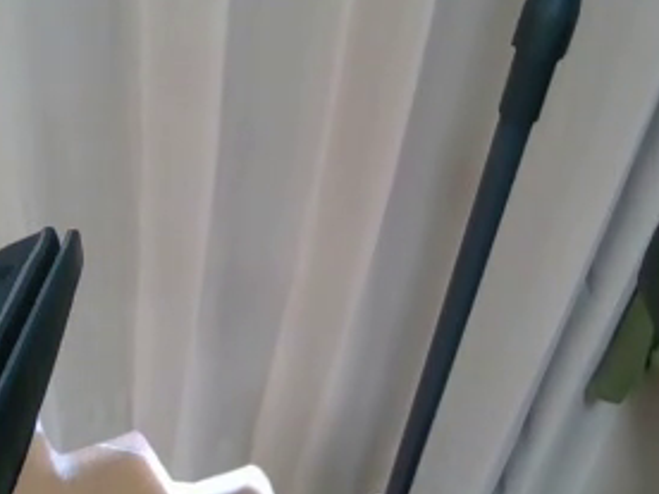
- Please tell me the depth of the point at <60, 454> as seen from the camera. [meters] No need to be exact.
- about 1.14 m
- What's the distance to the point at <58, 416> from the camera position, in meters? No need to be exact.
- about 1.09 m
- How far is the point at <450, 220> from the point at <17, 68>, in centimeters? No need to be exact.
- about 47 cm
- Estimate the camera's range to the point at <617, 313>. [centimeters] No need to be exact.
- about 81 cm
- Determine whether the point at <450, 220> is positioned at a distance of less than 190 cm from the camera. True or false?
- true
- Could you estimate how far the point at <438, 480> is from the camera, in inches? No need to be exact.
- about 41 in
